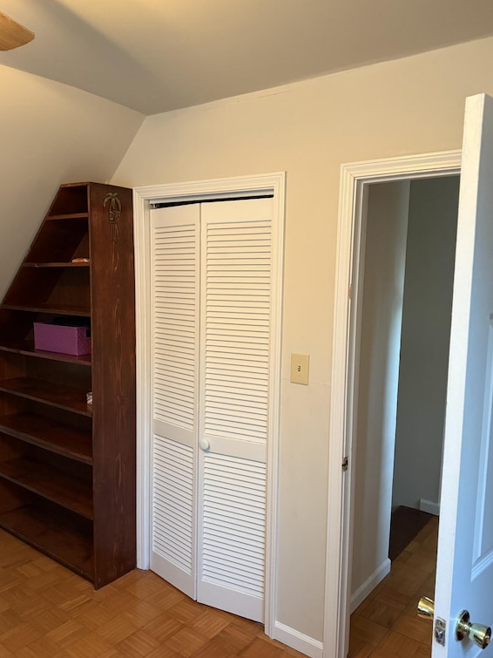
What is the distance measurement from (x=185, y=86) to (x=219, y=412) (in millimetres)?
1422

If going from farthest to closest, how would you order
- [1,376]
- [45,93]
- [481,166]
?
[1,376] → [45,93] → [481,166]

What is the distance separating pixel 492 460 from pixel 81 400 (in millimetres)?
2288

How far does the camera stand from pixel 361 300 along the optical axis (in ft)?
7.13

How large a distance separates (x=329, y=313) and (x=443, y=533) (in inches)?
44.3

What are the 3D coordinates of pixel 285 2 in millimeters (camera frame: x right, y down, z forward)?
(111, -932, 1520)

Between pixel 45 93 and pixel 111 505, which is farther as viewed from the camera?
pixel 111 505

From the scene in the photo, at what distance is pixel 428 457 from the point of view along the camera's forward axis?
3.61 m

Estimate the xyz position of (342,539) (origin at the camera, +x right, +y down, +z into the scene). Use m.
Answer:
(0.39, 0.86, 2.14)

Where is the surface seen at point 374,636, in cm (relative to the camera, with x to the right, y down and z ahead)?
(58, 140, 239)

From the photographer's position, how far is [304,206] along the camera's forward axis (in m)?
2.10

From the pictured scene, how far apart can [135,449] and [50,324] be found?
875mm

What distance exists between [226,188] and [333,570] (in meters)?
1.67

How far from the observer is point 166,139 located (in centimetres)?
256

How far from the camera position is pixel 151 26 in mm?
1686

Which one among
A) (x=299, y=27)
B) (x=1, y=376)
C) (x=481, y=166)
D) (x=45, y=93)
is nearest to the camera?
(x=481, y=166)

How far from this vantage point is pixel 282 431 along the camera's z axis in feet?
7.39

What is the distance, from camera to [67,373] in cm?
332

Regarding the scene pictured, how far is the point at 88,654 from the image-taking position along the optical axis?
7.39 feet

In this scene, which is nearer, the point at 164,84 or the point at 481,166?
the point at 481,166

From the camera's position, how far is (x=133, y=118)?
258 cm

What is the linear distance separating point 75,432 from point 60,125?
1.70 metres

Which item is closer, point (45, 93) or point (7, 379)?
point (45, 93)
